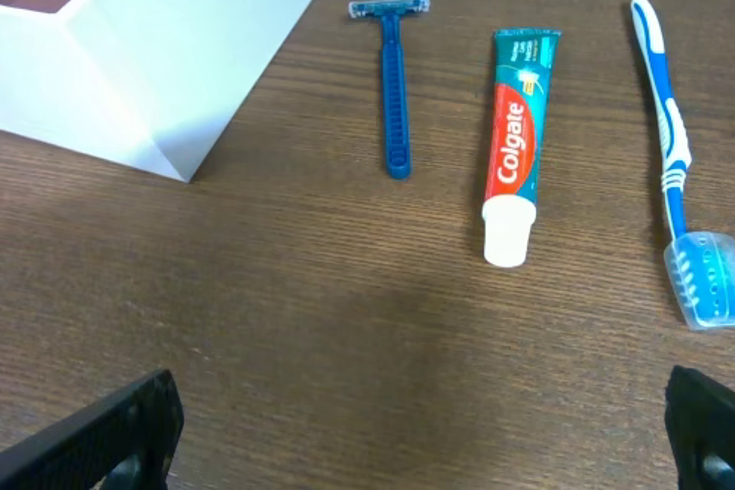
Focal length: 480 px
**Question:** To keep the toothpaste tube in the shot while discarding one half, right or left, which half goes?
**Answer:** left

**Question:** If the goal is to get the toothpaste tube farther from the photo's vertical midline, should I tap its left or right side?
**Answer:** left

